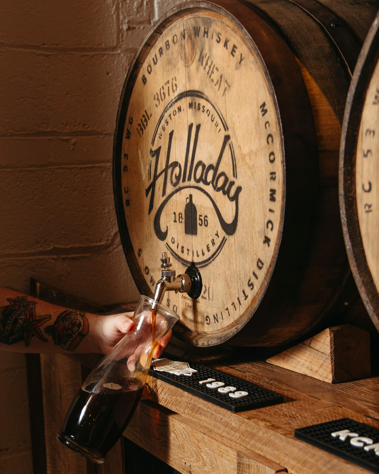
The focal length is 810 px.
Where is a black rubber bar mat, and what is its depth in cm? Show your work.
Pixel: (216, 394)
Edge pixels: (150, 369), (281, 402)
Size in pixels = √((281 − 150)² + (402 − 369)²) = 135 px
Real size ≈ 20.3 cm
Depth = focal length × real size / size in pixels = 810 × 20.3 / 135 = 121.8 cm
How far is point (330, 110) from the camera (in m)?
1.191
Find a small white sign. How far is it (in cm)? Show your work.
Pixel: (173, 367)
Edge pixels: (152, 363), (196, 371)
Size in pixels = √((196 − 152)² + (371 − 363)²) = 45 px
Real size ≈ 7.5 cm
Depth = focal length × real size / size in pixels = 810 × 7.5 / 45 = 135.0 cm
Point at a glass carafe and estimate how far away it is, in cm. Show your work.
Pixel: (115, 385)
Edge pixels: (76, 452), (160, 305)
Size in pixels = √((160 − 76)² + (452 − 305)²) = 169 px
Real size ≈ 26.5 cm
Depth = focal length × real size / size in pixels = 810 × 26.5 / 169 = 127.0 cm
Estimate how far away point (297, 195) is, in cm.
116.0
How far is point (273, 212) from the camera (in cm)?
119.5
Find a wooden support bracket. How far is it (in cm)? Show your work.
Pixel: (330, 355)
Edge pixels: (268, 362), (369, 350)
Size in pixels = √((369 − 268)² + (362 − 350)²) = 102 px
Real size ≈ 15.7 cm
Depth = focal length × real size / size in pixels = 810 × 15.7 / 102 = 124.7 cm
